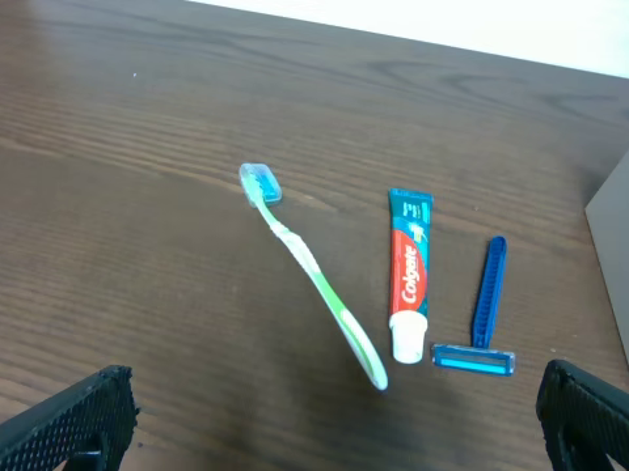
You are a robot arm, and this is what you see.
Q1. Give the depth of the blue plastic razor at column 486, row 308 relative to the camera. Reply in plain English.
A1. Close to 26.3 centimetres.

Q2. Give the depth of the toothbrush at column 312, row 281 relative to the camera. Reply in plain English.
A2. Close to 27.6 centimetres.

Q3. Give the depth of the flat Colgate toothpaste tube at column 409, row 270 relative to the camera. Reply in plain English.
A3. Close to 26.2 centimetres.

Q4. Give the depth of point column 171, row 319 relative to the camera. Reply in plain English.
A4. Close to 25.0 centimetres.

Q5. Give the depth of point column 113, row 325 relative to the camera. Reply in plain English.
A5. Close to 24.5 centimetres.

Q6. Give the depth of point column 587, row 261 relative to the camera. Reply in plain English.
A6. Close to 30.6 centimetres.

Q7. From where this photo was taken, how far away is point column 126, row 141? Reply in plain English.
A7. Somewhere near 35.9 centimetres.

Q8. Estimate the camera's range to point column 11, row 158. Reply in plain English.
A8. Somewhere near 33.4 centimetres.

